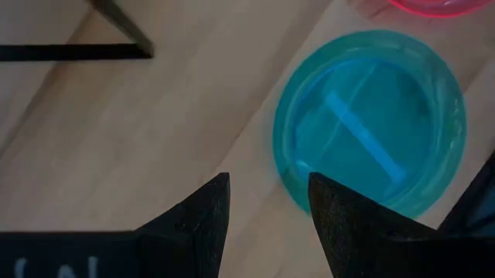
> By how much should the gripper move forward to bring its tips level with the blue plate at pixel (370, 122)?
10.4 centimeters from the fingertips.
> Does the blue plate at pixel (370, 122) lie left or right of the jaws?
Going by the photo, right.
